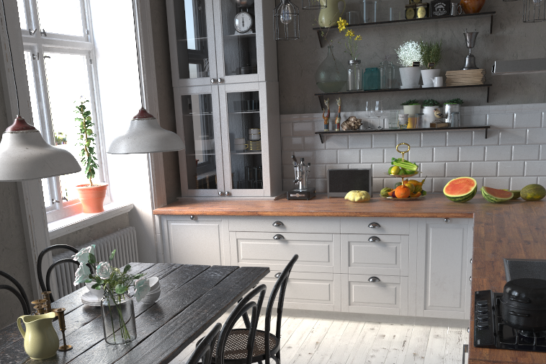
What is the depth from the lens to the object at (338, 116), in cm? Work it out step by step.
Opposite edges: (338, 97), (337, 131)
Actual size parallel to the image plane ≈ 27.2 cm
Size in pixels = √((338 - 337)² + (131 - 97)²) = 34 px
Focal length ≈ 640 px
Depth = focal length · actual size / size in pixels = 640 · 27.2 / 34 = 512.0 cm
